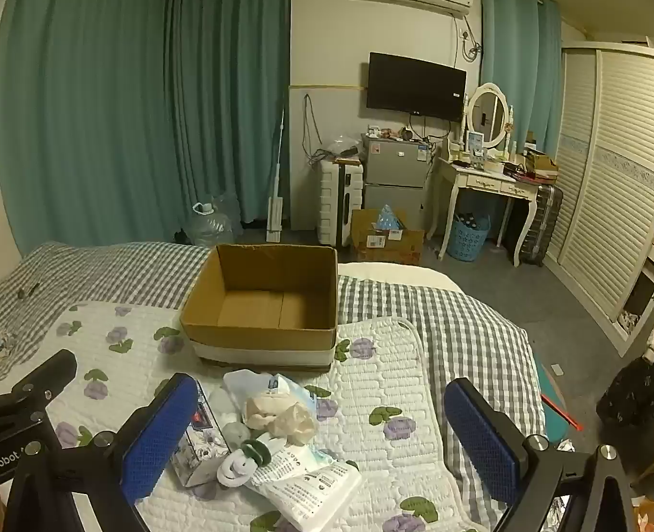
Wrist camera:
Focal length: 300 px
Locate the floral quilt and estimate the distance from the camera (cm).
(370, 449), 33.5 cm
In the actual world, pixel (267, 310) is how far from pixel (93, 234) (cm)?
That's roughly 128.4 cm.
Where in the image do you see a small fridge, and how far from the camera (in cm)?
(392, 174), 183.1 cm
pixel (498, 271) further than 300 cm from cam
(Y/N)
N
